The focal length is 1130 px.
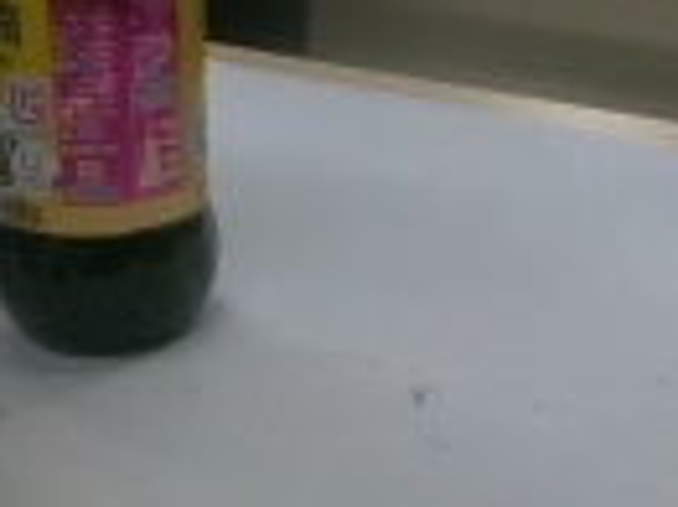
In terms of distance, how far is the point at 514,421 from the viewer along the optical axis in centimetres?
27.7

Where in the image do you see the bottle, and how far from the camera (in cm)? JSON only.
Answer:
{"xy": [80, 38], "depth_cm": 27.8}

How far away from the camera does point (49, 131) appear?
0.940ft

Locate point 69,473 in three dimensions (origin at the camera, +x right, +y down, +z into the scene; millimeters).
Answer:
(-63, 52, 259)

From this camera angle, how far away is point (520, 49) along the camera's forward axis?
1699 mm

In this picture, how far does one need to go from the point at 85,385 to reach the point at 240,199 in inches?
5.68

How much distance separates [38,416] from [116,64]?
0.091m

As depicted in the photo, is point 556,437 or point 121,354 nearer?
point 556,437

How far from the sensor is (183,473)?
0.258 m

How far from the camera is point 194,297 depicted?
317 mm

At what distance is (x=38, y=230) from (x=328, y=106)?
0.854 feet

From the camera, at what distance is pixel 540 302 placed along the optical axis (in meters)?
0.341

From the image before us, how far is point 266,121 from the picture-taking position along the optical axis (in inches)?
20.61

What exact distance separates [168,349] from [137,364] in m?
0.012

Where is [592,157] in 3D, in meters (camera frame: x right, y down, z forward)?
(0.103, -0.038, 0.462)

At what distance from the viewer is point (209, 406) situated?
287mm
